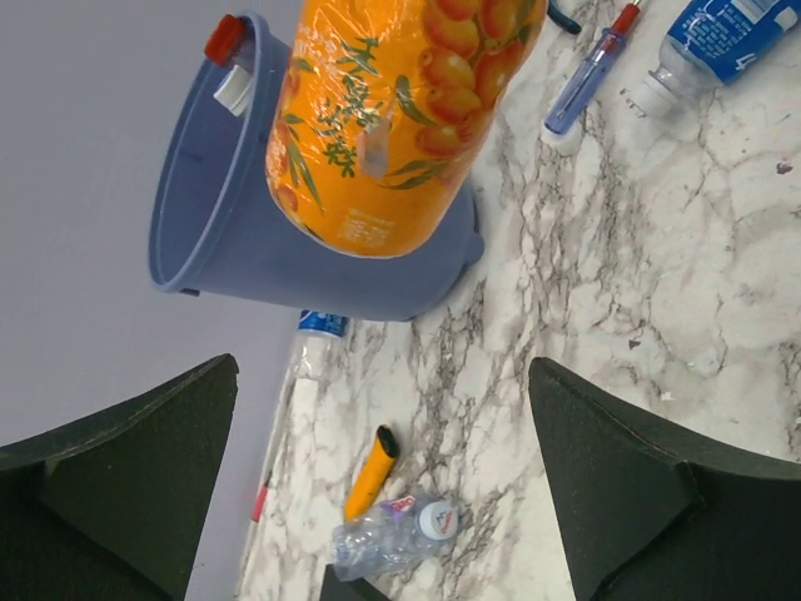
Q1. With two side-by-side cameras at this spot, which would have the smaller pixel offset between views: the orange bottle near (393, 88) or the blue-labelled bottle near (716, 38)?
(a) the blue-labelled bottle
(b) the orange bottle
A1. a

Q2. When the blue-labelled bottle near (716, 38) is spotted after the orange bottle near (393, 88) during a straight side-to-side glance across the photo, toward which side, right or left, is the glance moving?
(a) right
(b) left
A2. a

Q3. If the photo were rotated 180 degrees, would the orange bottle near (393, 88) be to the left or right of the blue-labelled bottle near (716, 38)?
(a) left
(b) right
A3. b

